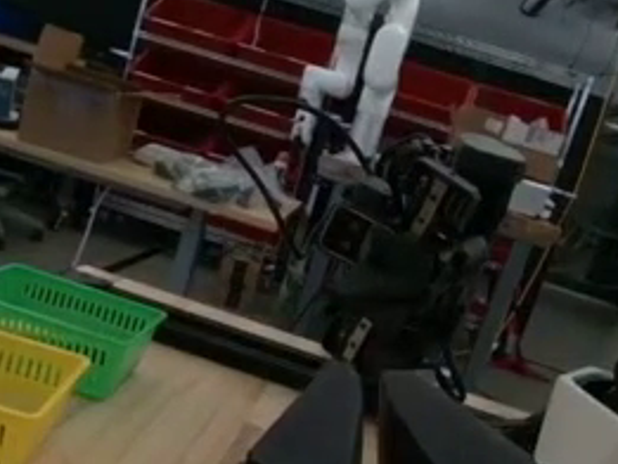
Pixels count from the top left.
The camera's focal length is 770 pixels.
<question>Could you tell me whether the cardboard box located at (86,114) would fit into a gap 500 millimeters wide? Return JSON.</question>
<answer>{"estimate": true}</answer>
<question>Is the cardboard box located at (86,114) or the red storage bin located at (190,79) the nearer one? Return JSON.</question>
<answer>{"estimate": "cardboard box"}</answer>
